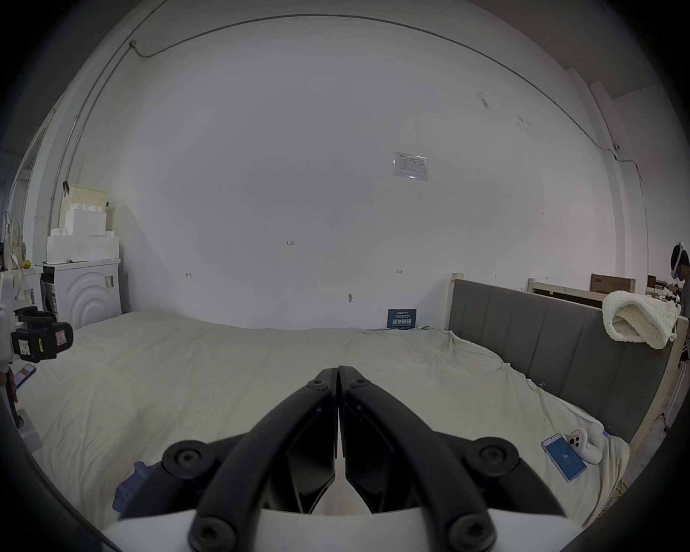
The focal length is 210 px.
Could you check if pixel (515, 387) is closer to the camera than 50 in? yes
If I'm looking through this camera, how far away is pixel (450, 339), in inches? 36.5 in.
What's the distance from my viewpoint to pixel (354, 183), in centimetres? Close to 112.6 cm.
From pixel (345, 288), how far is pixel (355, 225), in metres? I get 0.347 m.
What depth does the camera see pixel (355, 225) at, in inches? Close to 45.2 in.
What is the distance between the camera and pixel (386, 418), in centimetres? Close to 6.2 cm.
